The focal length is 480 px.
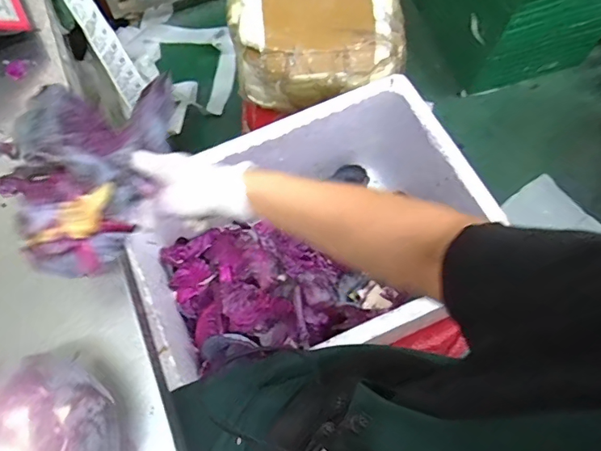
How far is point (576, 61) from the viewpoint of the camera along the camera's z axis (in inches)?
66.88

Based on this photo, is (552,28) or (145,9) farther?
(145,9)

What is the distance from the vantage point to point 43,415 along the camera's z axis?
1.165 ft

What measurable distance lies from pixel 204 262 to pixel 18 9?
1.781 feet

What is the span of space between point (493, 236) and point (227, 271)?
2.127ft

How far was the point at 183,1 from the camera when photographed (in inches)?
71.00

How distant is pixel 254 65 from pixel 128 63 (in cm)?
32.4

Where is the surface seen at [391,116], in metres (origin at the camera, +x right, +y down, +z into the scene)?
(0.167, -0.201, 0.906)

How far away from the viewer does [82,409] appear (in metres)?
0.373

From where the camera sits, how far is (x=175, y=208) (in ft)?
1.578

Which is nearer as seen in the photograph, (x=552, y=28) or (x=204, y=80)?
(x=552, y=28)

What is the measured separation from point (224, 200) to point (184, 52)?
1.522 m

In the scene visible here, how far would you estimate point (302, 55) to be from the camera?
0.846m

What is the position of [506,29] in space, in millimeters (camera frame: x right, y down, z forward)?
(592, -567, 1442)

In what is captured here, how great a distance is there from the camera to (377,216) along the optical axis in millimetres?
428

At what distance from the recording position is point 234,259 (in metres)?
0.957

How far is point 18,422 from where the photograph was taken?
0.351 meters

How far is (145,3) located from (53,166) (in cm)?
154.2

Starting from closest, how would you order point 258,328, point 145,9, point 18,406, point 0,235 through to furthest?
point 18,406 → point 0,235 → point 258,328 → point 145,9

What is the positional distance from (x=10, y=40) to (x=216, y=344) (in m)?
0.569

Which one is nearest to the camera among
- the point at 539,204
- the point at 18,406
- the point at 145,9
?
the point at 18,406

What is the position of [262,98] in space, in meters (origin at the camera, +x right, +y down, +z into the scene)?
(-0.076, -0.251, 0.951)

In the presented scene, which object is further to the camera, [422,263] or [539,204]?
[539,204]
